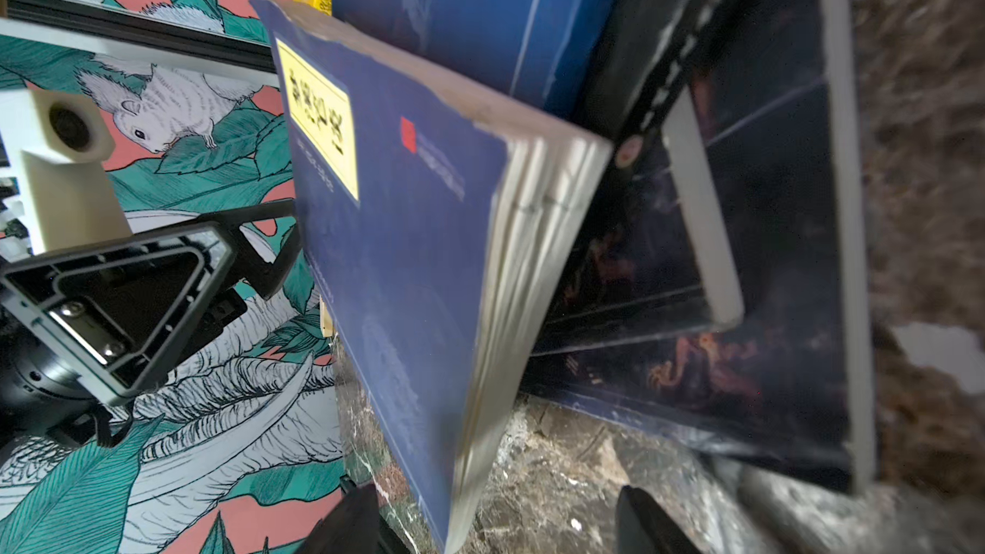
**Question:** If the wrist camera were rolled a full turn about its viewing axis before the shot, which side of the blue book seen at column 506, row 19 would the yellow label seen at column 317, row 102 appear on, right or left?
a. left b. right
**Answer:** a. left

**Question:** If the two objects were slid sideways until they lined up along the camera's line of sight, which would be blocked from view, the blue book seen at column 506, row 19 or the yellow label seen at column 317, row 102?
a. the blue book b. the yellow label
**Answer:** b. the yellow label

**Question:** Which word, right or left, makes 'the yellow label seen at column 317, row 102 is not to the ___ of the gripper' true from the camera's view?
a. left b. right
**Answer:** b. right

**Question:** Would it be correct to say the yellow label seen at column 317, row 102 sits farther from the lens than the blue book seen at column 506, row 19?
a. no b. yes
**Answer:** b. yes

